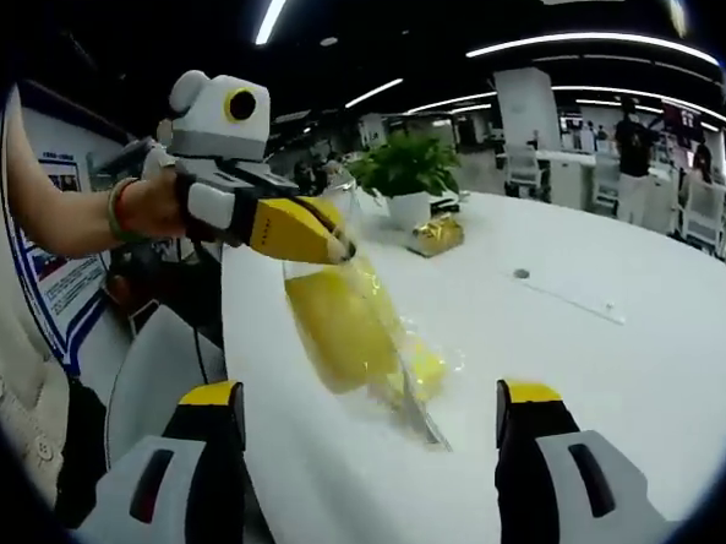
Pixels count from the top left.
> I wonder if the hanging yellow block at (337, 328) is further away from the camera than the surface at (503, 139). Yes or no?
no
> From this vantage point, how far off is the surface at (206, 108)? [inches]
~4.9 inches
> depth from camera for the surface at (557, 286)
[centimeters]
~41.3 centimeters
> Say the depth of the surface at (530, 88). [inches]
~134.6 inches
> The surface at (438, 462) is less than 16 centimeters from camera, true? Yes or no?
no
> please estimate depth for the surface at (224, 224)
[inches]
~4.9 inches
